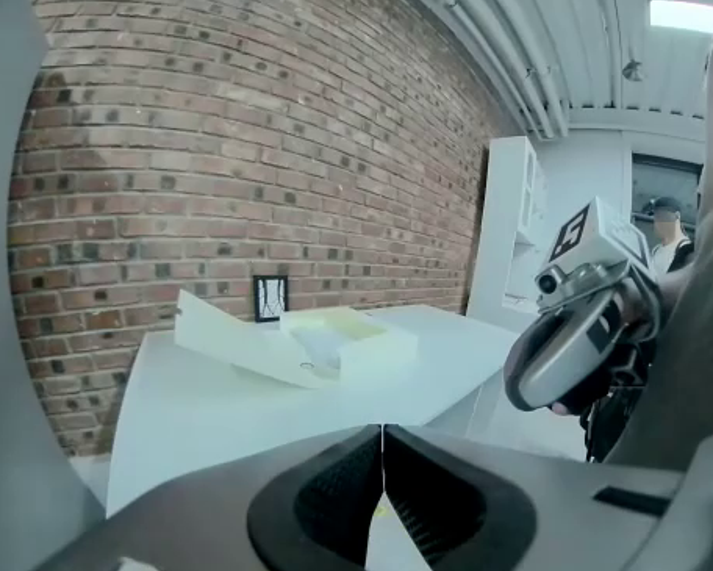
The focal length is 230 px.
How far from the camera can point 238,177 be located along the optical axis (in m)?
0.65

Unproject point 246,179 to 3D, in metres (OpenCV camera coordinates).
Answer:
(-0.334, -0.324, 0.667)

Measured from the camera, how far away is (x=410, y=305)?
119.9cm

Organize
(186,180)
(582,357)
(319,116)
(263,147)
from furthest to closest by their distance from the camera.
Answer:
(319,116), (263,147), (186,180), (582,357)

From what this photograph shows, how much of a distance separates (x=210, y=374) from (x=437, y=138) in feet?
4.71

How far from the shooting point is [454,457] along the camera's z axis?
66 millimetres

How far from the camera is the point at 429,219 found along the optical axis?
1240 millimetres

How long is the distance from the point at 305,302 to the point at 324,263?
0.531ft

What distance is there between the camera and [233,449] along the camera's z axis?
252 mm

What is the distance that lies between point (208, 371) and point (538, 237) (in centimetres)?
249.6

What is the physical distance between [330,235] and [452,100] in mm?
1197

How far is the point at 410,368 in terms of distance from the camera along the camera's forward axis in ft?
1.72

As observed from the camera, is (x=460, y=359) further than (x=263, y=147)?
No

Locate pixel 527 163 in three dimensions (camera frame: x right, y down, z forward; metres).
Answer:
(1.129, -0.858, 1.291)

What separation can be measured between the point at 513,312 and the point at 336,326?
123.7 centimetres

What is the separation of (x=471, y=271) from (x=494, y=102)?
4.809 feet

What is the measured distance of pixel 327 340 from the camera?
2.123 feet

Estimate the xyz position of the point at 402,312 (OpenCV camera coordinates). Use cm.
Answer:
(21.0, 12.0, 105.6)

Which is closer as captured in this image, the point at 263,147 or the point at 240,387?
the point at 240,387

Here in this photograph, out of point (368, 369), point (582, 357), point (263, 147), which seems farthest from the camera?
point (263, 147)

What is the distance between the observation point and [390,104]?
93.2 cm

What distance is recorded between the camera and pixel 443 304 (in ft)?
4.90

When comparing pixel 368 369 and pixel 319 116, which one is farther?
pixel 319 116
